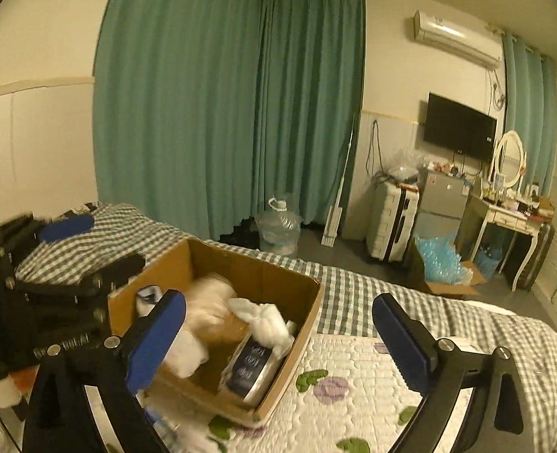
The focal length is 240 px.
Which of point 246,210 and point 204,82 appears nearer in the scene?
point 204,82

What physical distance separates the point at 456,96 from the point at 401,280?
160.7 cm

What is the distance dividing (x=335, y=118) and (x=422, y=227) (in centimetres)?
112.1

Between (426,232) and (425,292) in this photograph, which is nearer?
(425,292)

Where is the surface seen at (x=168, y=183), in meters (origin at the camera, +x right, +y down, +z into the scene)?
(-0.579, -0.226, 1.146)

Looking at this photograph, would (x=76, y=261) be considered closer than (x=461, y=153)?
Yes

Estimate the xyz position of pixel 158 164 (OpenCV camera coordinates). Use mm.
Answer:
(-588, -301, 1038)

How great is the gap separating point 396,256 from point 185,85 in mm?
1813

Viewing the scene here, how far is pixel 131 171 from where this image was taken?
0.891m

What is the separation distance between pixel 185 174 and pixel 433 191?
1633 millimetres

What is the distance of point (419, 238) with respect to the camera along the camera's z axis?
1476 millimetres

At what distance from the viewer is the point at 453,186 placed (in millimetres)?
1356

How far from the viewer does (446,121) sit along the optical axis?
1.435 meters

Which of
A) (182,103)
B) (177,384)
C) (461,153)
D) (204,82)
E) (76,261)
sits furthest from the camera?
(461,153)

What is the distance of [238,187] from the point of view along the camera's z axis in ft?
6.313

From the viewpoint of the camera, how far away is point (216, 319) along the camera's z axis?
32.4 cm

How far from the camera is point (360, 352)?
29.8cm

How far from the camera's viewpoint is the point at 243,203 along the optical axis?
204.5 cm

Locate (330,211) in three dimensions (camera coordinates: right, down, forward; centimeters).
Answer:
(44.1, -12.9, 199.5)

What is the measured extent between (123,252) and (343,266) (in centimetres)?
153.9

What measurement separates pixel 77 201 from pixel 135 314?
635 millimetres

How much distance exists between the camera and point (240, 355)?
0.214m

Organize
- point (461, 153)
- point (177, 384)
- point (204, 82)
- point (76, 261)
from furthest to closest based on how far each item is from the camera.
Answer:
point (461, 153), point (204, 82), point (76, 261), point (177, 384)
